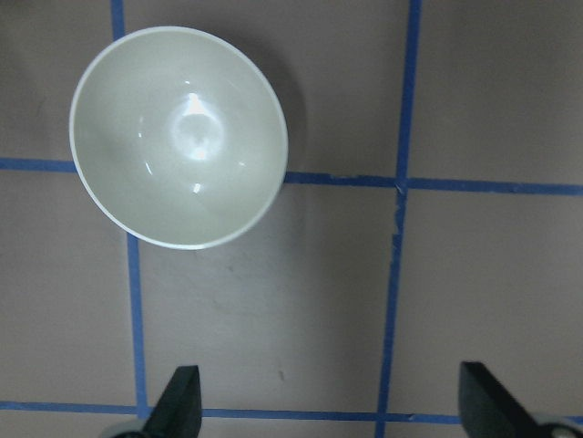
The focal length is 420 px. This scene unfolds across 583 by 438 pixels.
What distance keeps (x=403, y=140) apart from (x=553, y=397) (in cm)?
31.1

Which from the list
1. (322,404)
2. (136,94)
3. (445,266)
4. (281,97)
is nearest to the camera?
(136,94)

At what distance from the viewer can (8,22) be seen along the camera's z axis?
34.0 centimetres

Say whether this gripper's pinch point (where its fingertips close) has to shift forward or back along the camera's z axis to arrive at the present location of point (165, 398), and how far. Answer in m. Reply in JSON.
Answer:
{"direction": "back", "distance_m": 0.037}

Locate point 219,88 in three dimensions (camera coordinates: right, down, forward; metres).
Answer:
(-0.060, -0.108, 0.345)

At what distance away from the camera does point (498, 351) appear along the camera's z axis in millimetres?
419

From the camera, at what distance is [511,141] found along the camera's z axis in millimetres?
370

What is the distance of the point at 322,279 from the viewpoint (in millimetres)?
397

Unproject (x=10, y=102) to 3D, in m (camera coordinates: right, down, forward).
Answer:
(-0.239, -0.099, 0.355)

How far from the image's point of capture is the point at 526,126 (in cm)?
36.7

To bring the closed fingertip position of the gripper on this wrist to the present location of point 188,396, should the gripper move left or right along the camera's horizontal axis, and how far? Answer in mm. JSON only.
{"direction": "left", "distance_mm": 45}

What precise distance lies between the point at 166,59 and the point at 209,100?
0.049 metres

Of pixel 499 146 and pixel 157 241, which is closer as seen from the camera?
pixel 157 241

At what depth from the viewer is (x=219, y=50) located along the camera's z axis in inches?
11.79

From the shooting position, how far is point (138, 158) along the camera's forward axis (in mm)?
356

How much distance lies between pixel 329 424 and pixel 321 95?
0.326 m

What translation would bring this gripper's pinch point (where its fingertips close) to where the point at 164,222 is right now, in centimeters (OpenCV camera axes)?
(-11.6, -5.6, 17.9)

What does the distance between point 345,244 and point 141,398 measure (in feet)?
0.841

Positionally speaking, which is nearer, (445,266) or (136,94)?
(136,94)

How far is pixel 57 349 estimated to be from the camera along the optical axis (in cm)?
40.9

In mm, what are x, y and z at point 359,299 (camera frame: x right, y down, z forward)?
(62, 75, 403)

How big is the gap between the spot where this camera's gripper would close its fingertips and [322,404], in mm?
299

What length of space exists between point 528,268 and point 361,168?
0.188 m

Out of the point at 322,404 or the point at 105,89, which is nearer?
the point at 105,89

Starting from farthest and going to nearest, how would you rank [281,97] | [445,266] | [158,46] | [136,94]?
[445,266]
[281,97]
[136,94]
[158,46]

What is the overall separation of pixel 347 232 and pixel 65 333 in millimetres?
286

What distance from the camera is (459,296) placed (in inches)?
15.90
